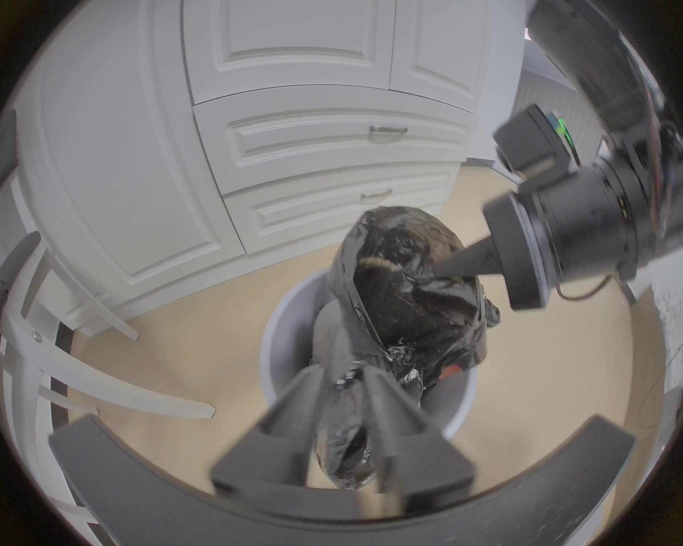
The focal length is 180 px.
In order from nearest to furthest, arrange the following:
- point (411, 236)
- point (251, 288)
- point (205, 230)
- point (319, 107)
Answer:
point (411, 236) < point (319, 107) < point (205, 230) < point (251, 288)

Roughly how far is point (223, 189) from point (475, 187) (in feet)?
4.866

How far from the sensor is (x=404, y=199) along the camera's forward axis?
59.1cm

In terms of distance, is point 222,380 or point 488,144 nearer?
point 222,380

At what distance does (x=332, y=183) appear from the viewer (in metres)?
0.430

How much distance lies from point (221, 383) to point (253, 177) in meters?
0.452

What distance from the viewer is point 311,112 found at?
0.281 m

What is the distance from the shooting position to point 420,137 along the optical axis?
41.1 cm

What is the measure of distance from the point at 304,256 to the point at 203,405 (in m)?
0.476

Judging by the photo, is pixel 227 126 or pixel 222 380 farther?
pixel 222 380

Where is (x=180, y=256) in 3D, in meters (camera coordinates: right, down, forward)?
(-0.402, -0.042, 0.369)

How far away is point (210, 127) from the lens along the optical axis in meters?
0.221

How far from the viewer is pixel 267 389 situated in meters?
0.144

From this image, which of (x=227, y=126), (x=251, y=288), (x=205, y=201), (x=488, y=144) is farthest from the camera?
(x=488, y=144)

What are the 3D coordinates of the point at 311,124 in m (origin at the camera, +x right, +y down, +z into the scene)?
(-0.058, -0.293, 0.298)

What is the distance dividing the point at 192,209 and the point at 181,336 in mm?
340

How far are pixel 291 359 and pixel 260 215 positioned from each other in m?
0.340

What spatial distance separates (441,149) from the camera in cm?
46.6

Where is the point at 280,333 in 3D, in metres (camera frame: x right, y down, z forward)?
(-0.067, 0.066, 0.191)

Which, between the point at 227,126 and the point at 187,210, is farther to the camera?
the point at 187,210

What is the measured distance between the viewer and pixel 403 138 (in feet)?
1.304

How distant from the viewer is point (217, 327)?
41.8cm

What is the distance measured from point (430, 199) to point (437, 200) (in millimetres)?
49
